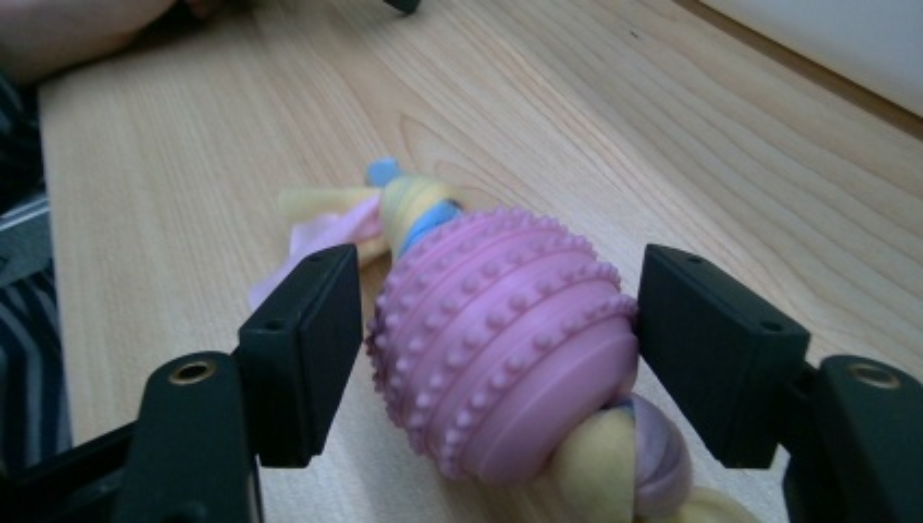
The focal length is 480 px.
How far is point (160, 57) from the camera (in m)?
0.24
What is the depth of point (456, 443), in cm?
7.2
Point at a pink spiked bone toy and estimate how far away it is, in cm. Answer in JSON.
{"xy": [501, 343], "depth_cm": 7.2}
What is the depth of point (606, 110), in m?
0.18
